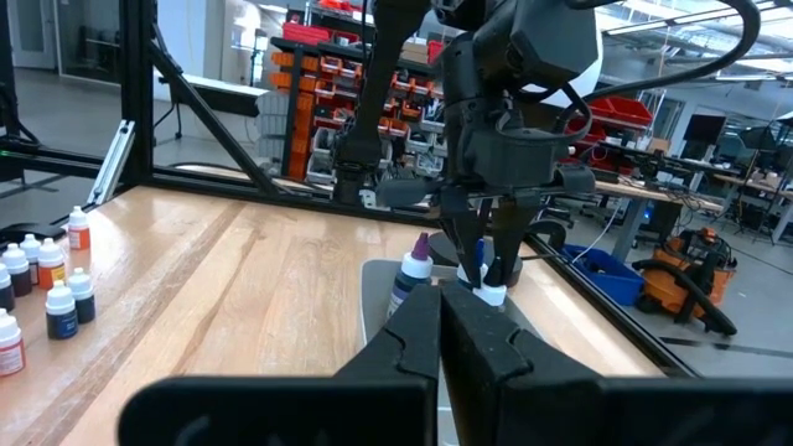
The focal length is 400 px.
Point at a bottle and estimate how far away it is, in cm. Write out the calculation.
Pixel: (62, 310)
Endpoints: (61, 281), (61, 338)
Span in the image = 338 - 281 = 57 px
Real span ≈ 4.6 cm
Distance = focal length · real span / span in the image = 400 · 4.6 / 57 = 32.3 cm
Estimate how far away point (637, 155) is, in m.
3.317
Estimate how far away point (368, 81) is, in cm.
61.4
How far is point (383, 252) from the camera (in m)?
0.617
